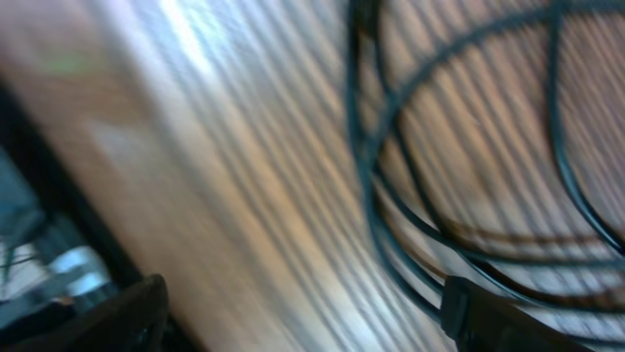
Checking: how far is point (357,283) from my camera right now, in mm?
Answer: 144 mm
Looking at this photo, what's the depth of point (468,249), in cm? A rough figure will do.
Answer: 12 cm
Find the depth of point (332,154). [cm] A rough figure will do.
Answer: 13 cm
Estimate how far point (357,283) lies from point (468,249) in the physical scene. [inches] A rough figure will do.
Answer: 2 in
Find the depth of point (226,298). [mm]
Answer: 183 mm
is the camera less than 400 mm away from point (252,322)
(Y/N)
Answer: Y
